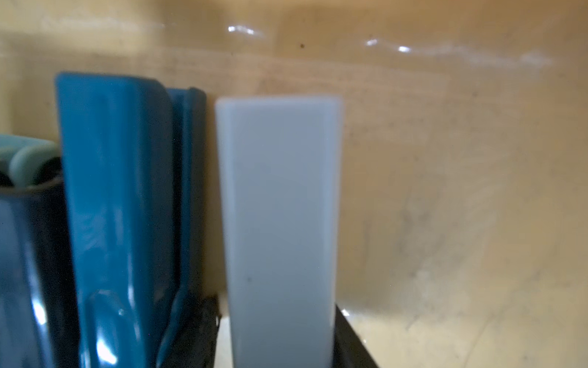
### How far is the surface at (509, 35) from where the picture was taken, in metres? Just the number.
0.078

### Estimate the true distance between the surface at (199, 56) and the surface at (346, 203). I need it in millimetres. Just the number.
68

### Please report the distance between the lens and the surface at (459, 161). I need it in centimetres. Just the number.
9.0

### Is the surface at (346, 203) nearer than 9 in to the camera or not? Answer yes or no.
Yes.

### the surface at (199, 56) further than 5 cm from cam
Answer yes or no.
Yes.

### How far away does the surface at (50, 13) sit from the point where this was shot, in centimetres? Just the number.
6.7

